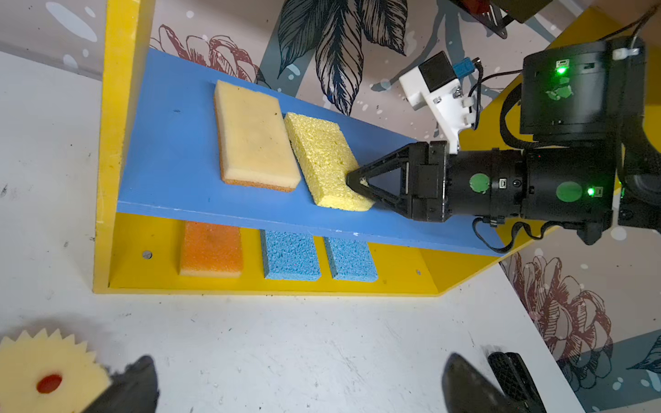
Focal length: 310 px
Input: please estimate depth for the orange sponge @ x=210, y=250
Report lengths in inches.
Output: 13.4 inches
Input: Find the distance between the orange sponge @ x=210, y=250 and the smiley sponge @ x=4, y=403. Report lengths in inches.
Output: 7.4 inches
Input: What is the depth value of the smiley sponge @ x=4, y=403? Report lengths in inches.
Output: 7.5 inches
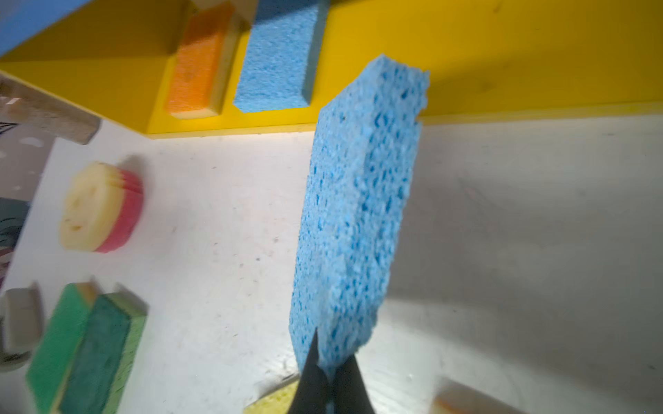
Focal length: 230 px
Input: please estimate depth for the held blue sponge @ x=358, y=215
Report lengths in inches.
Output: 2.6 inches
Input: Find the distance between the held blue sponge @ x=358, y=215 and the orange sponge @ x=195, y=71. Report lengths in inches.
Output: 10.6 inches
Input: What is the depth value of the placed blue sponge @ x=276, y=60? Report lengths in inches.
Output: 8.1 inches
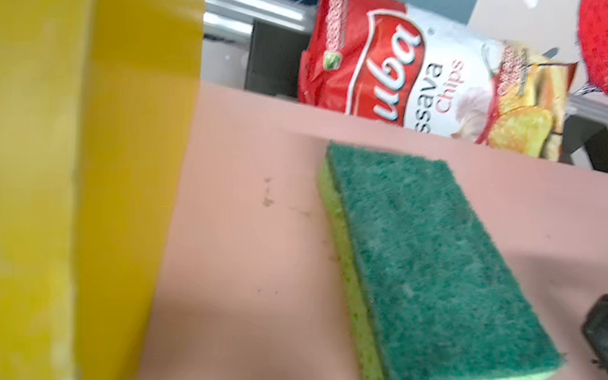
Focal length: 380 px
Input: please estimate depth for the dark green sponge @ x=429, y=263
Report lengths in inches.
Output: 5.7 inches
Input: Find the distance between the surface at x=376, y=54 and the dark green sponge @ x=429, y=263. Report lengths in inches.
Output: 8.0 inches
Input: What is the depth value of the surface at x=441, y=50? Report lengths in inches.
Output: 12.0 inches
